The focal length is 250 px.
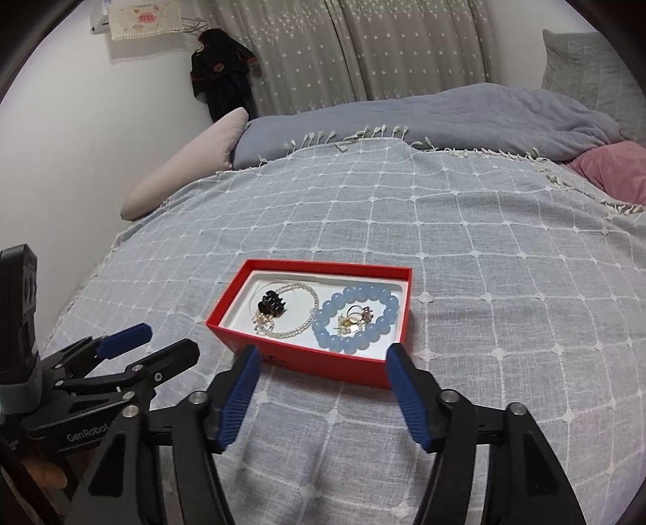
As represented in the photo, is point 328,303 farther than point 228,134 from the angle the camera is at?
No

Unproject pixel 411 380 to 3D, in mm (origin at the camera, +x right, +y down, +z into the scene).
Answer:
(33, 37, 87)

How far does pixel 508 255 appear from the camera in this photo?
253 mm

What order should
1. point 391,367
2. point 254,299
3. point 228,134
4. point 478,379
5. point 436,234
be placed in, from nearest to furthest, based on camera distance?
point 391,367 < point 478,379 < point 254,299 < point 436,234 < point 228,134

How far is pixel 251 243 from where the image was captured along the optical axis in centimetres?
40.3

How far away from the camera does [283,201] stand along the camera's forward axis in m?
0.492

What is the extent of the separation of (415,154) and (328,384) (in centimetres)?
51.1

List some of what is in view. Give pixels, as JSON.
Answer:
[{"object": "clear bead bracelet", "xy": [301, 325]}, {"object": "blue bead bracelet", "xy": [329, 341]}]

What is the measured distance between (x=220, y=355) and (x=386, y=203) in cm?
33.9

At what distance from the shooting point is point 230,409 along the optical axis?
7.2 centimetres

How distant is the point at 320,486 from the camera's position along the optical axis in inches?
5.80

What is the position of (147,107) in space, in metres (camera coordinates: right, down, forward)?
(-1.318, -1.321, 1.134)

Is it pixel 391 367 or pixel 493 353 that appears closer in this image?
pixel 391 367

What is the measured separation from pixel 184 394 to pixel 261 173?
0.621 meters

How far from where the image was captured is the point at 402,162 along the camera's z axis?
0.513m

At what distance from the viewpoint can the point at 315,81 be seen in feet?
5.322

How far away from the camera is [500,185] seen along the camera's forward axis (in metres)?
0.355

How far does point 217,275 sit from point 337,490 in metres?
0.333
